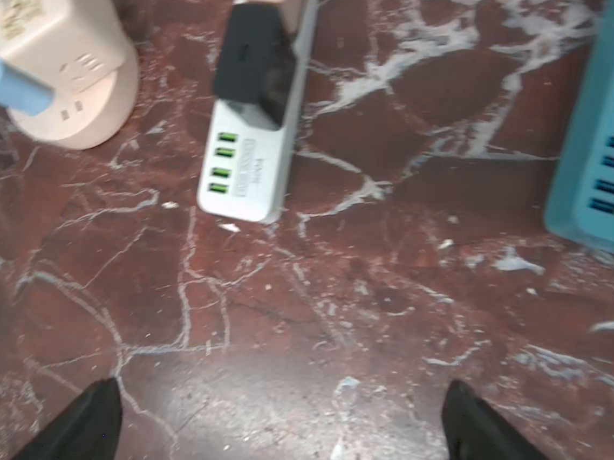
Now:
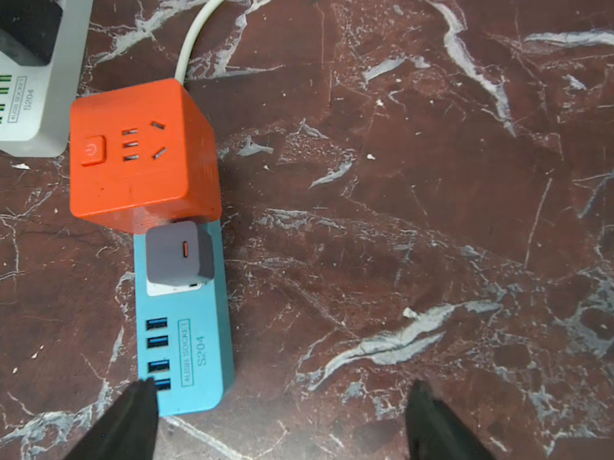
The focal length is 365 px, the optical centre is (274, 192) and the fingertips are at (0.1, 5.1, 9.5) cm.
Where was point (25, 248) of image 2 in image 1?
[235, 321]
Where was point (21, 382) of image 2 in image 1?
out of view
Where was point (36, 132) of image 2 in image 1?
[266, 212]
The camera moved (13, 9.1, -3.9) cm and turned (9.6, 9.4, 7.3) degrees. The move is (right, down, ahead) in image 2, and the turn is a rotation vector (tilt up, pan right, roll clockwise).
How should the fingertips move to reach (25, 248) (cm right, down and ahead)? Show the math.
Same point in image 1: (235, 321)
Lens distortion: small
Corrected for the turn = (235, 321) rotated by (-9.6, -9.4, -7.3) degrees = (190, 409)
Shift in x = 190 - 25 = 165 px
Pixels from centre = 190 - 274 = -84 px
Depth = (focal length · move right - pixels from centre · move ahead) / shift = (365 · 13 - (-84) · (-3.9)) / 165 = (4745 - 327.6) / 165 = 4417.4 / 165 = 26.8 cm
Right of the camera ≈ -18.4 cm
Down from the camera ≈ 3.8 cm
Offset = (right, down, depth) - fingertips = (-18.4, 3.8, 26.8) - (0.1, 5.1, 9.5) = (-18.5, -1.3, 17.3) cm
Between the fingers? no
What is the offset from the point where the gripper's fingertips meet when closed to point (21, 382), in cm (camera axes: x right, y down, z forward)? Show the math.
Same point in image 1: out of view, so can't triangulate
Depth ≈ 24.5 cm
Right of the camera ≈ -17.0 cm
Down from the camera ≈ 11.9 cm
Offset = (right, down, depth) - fingertips = (-17.0, 11.9, 24.5) - (0.1, 5.1, 9.5) = (-17.1, 6.8, 15.0) cm
Between the fingers? no
